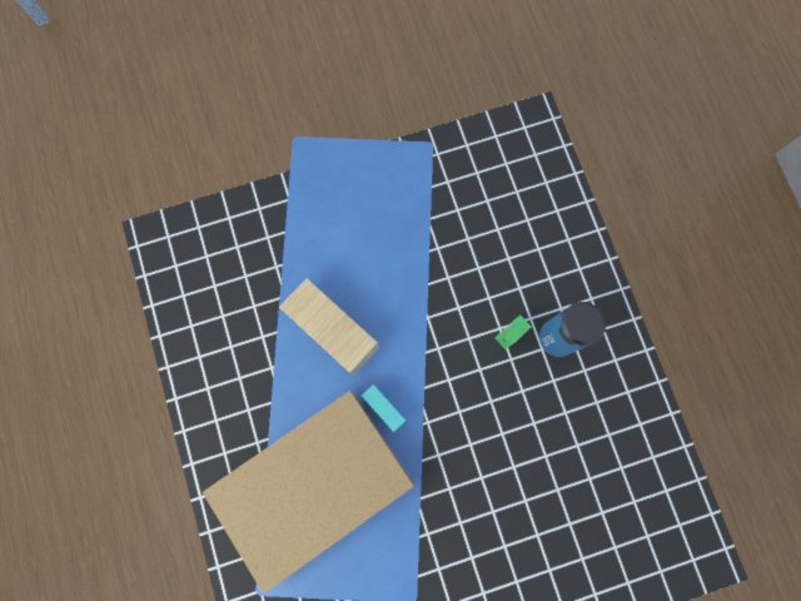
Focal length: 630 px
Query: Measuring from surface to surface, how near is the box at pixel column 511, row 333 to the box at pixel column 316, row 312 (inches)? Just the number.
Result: 6
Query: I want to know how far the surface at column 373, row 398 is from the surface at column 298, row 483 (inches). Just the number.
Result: 6
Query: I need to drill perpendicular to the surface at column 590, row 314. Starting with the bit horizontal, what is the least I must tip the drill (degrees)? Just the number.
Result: 89
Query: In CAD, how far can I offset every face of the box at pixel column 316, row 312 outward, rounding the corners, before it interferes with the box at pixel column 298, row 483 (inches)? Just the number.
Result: 1
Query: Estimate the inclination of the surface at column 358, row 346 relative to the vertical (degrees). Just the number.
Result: 90
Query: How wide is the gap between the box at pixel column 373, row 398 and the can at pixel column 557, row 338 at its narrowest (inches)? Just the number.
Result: 8
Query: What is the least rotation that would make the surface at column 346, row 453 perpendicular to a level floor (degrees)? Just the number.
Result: 90
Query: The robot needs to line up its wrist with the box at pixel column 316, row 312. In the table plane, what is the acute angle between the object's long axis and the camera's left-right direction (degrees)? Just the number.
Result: 42
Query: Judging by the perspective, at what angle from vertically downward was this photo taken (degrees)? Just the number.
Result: 11
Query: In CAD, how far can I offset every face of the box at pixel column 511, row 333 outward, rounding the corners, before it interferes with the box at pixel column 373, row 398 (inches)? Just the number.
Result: 7
